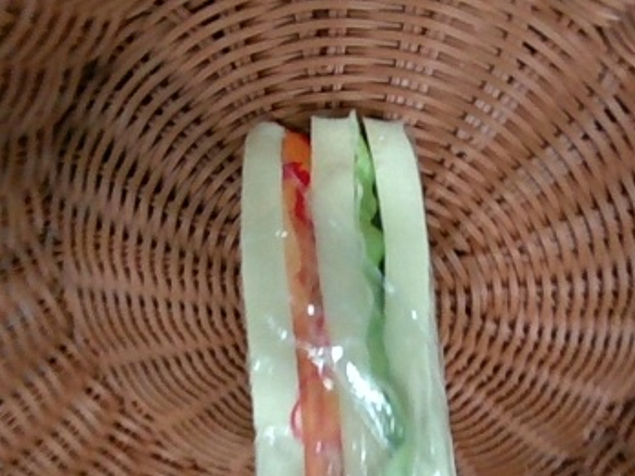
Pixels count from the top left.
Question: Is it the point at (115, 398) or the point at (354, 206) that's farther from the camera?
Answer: the point at (115, 398)

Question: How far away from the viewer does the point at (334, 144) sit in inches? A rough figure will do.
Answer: 8 in

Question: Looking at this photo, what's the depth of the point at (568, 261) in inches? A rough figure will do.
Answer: 9 in

